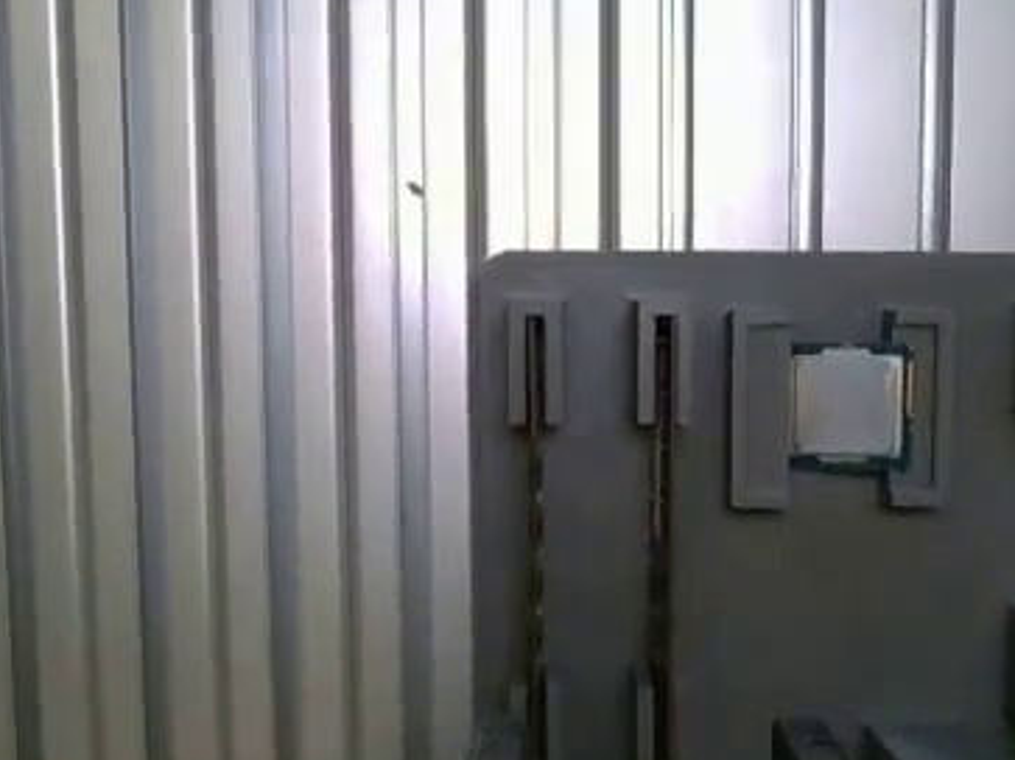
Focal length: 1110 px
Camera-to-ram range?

Maybe 12.9 inches.

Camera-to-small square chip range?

Maybe 12.6 inches.

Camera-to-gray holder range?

Maybe 13.2 inches.

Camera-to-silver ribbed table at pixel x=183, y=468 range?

Maybe 13.0 inches.

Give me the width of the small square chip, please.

Something like 1.3 inches.

